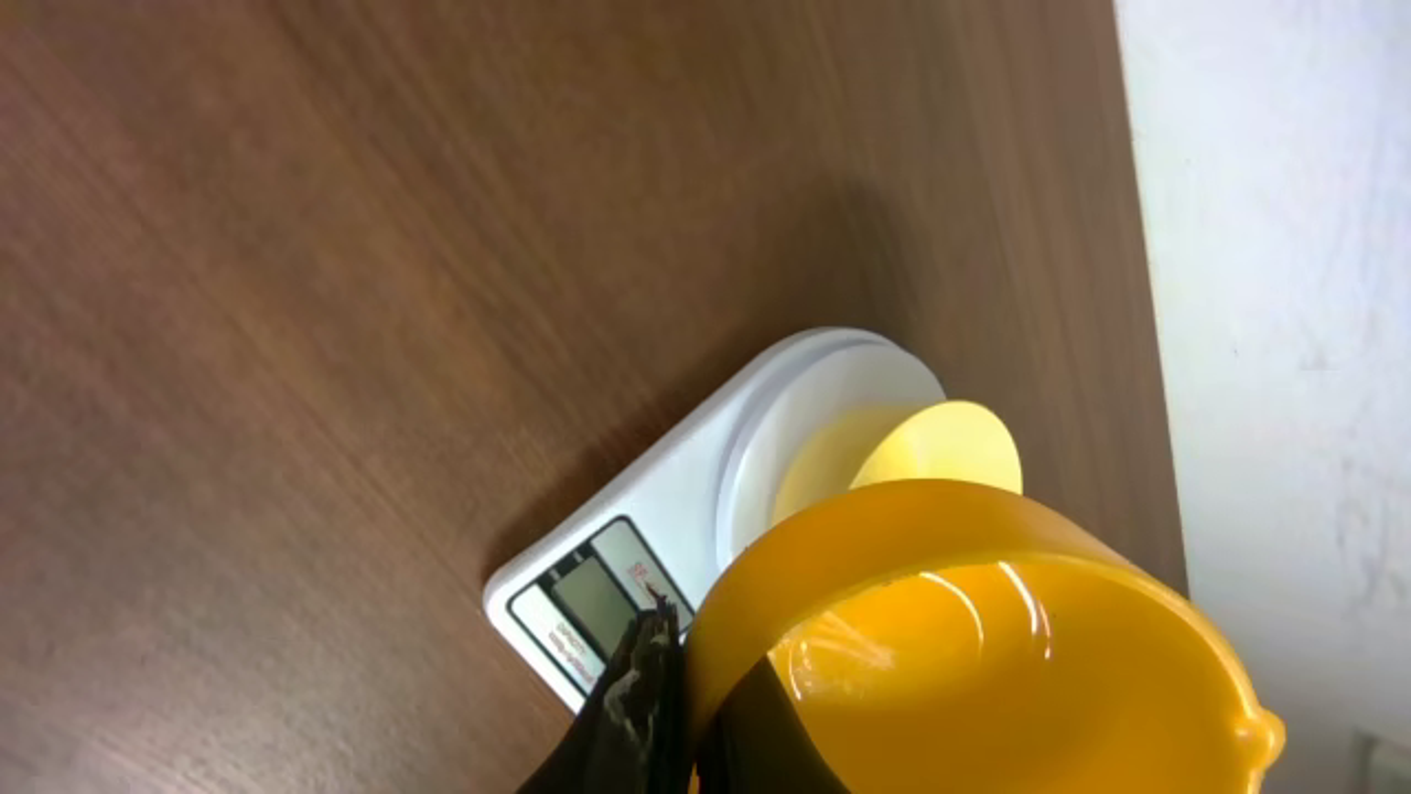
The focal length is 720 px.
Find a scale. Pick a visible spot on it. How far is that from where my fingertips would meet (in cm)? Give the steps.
Where the fingertips would meet: at (699, 651), depth ≈ 9.5 cm
Scale: at (649, 541), depth ≈ 28.3 cm
Forward = object depth − fingertip depth = 28.3 − 9.5 = 18.8 cm
Right of the fingertips ≈ -2.2 cm
Down from the fingertips ≈ 2.3 cm
Straight-line distance = √(forward² + right² + down²) = √(18.8² + (-2.2)² + 2.3²) = 19.1 cm
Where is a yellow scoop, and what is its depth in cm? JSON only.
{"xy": [997, 664], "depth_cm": 10.7}
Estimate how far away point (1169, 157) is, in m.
0.46
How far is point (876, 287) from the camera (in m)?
0.36
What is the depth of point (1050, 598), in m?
0.10
